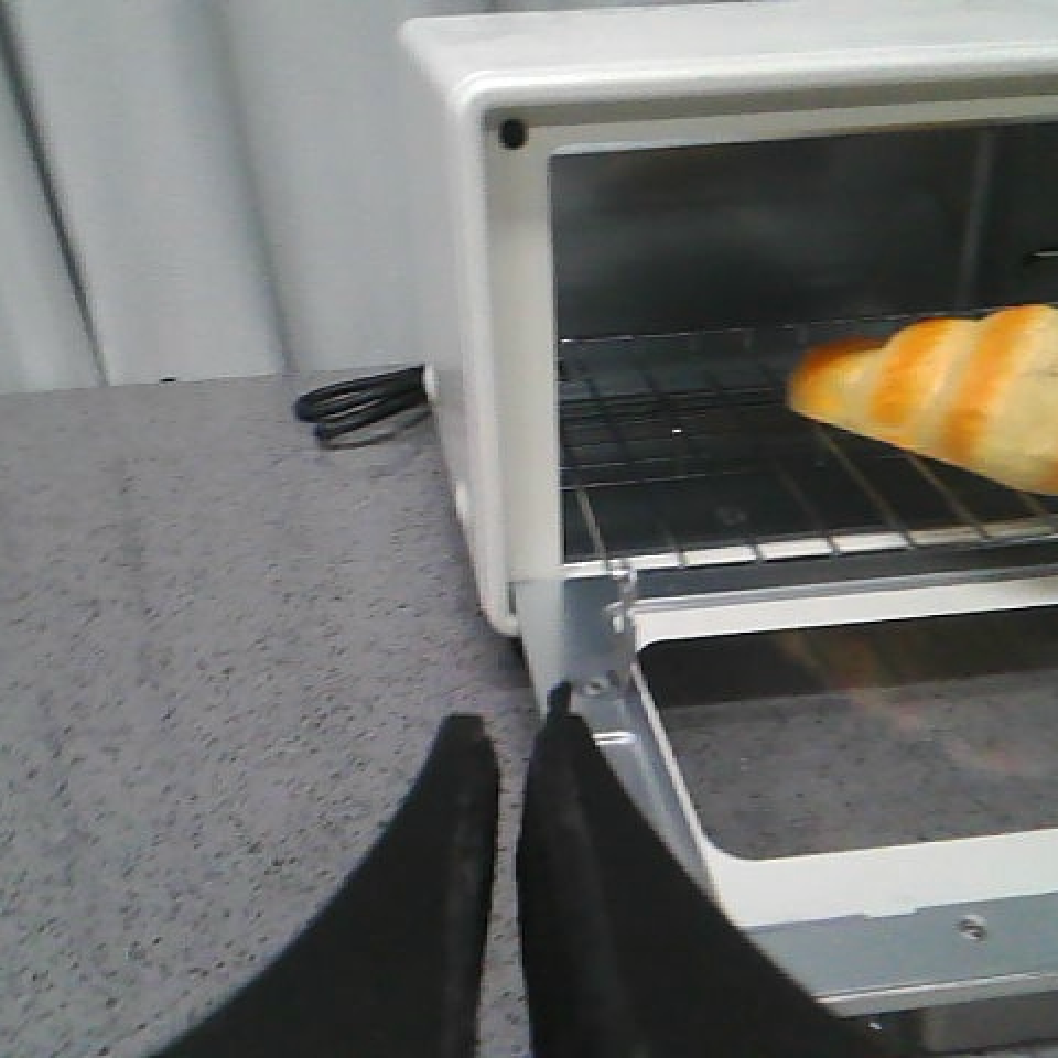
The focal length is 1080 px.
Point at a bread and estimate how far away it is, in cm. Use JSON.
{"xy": [1019, 397], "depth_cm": 32.6}
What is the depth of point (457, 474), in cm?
41.4
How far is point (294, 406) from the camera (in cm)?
59.4
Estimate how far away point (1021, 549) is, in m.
0.38
